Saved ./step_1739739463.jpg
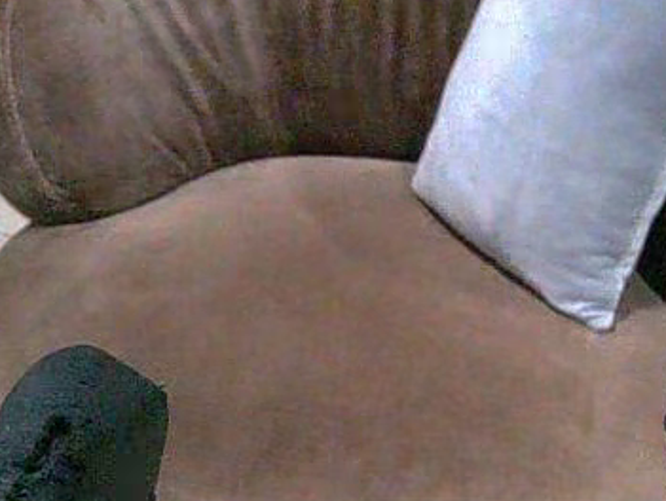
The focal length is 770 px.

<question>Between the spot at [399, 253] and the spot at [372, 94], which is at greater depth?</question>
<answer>the spot at [372, 94]</answer>
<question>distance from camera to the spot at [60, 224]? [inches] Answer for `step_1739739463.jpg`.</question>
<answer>33.5 inches</answer>
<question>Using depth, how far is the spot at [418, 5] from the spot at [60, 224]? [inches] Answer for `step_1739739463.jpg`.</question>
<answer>17.8 inches</answer>
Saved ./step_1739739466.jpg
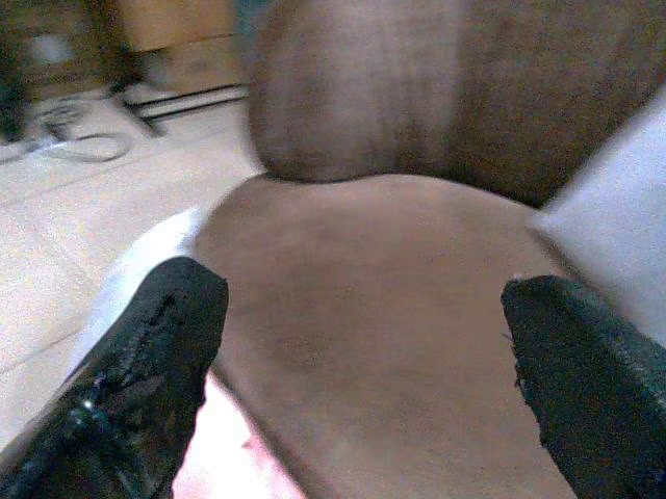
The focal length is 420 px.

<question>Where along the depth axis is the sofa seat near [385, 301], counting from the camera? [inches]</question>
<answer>17.6 inches</answer>
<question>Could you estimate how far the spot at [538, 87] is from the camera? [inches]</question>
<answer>24.2 inches</answer>
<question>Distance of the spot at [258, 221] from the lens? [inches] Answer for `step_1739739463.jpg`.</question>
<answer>31.6 inches</answer>
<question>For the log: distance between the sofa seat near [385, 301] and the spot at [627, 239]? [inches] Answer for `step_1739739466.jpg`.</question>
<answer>10.2 inches</answer>
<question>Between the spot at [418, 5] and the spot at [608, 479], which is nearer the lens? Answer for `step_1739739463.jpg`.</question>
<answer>the spot at [608, 479]</answer>
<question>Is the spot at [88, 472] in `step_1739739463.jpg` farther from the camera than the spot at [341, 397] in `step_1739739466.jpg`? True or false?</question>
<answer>false</answer>
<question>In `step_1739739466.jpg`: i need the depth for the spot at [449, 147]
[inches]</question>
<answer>27.4 inches</answer>
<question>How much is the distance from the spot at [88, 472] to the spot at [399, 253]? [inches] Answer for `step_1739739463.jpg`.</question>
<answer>26.3 inches</answer>
